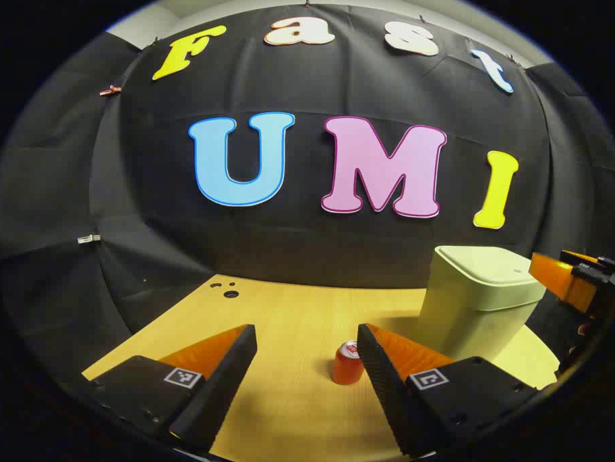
how far away is the red pop can at (348, 363) from pixel (254, 213)
Report lengths in millimetres. Just the number. 528
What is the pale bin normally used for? It is normally used for holding rubbish.
Depth estimate for the red pop can at (348, 363), please. Report lengths in millimetres. Just the number. 297
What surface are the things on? A yellowish wooden tabletop.
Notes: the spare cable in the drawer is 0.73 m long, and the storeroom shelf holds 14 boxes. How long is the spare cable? The spare cable is 0.73 m long.
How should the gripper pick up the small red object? Close the jaws gently around its sides so it isn't crushed or knocked over.
